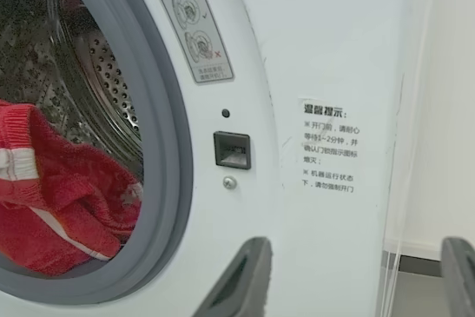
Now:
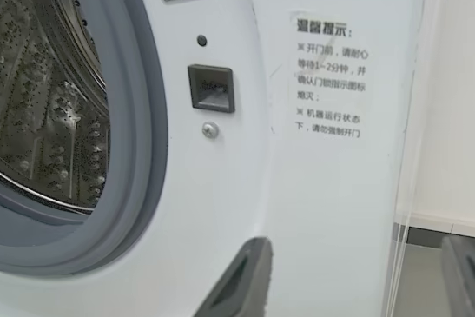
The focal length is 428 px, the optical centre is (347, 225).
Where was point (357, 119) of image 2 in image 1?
[351, 178]
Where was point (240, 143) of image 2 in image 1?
[254, 193]
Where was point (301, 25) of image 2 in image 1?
[307, 108]
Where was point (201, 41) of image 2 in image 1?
[225, 113]
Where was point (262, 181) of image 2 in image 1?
[273, 225]
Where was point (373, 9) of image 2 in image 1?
[363, 98]
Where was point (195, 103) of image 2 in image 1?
[218, 161]
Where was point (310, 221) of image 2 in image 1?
[313, 257]
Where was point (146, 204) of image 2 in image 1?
[170, 242]
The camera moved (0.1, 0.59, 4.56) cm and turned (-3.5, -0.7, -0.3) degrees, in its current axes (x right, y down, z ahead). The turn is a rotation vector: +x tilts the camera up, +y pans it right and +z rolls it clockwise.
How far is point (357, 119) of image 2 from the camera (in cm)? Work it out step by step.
Match in image 1: (351, 178)
Lens distortion: small
Corrected for the turn = (351, 178) rotated by (3.5, 0.7, 0.3) degrees = (357, 151)
Parallax in y = 151 - 119 = 32 px
Pixels from centre = 151 - 225 = -74 px
Depth = (focal length · move down - pixels from centre · move ahead) / parallax = (428 · 0.59 - (-74) · 4.56) / 32 = (252.52 - (-337.44)) / 32 = 589.96 / 32 = 18.4 cm
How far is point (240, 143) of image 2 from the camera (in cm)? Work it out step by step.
Match in image 1: (254, 193)
Lens distortion: small
Corrected for the turn = (254, 193) rotated by (3.5, 0.7, 0.3) degrees = (259, 166)
Parallax in y = 166 - 143 = 23 px
Pixels from centre = 166 - 225 = -59 px
Depth = (focal length · move down - pixels from centre · move ahead) / parallax = (428 · 0.59 - (-59) · 4.56) / 23 = (252.52 - (-269.04)) / 23 = 521.56 / 23 = 22.7 cm
